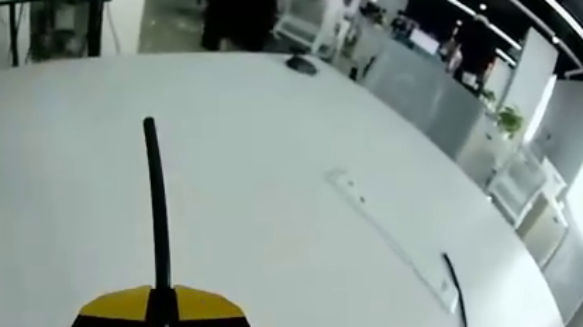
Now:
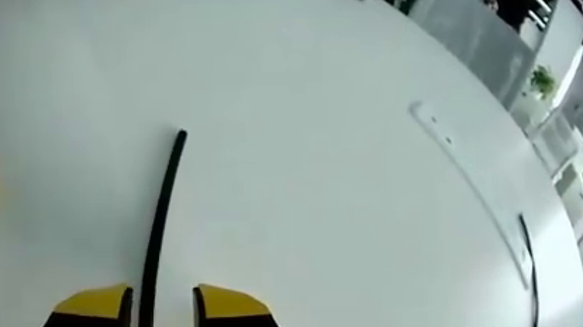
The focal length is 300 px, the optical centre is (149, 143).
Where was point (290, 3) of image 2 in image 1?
[240, 87]
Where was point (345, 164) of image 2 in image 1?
[254, 220]
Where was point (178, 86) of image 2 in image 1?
[138, 165]
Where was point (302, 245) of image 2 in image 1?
[212, 271]
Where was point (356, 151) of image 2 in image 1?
[266, 211]
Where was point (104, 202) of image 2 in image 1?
[88, 239]
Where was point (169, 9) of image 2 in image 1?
[138, 98]
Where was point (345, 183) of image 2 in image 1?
[252, 234]
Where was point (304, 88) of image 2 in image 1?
[233, 165]
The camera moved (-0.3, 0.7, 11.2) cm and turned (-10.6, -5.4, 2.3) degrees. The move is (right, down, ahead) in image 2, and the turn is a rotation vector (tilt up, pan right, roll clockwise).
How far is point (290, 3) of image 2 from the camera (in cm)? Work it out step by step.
Same point in image 1: (240, 87)
Lens distortion: too large to triangulate
Depth by eye ≈ 41.8 cm
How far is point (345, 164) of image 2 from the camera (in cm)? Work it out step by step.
Same point in image 1: (254, 220)
Lens distortion: too large to triangulate
Depth by eye ≈ 19.3 cm
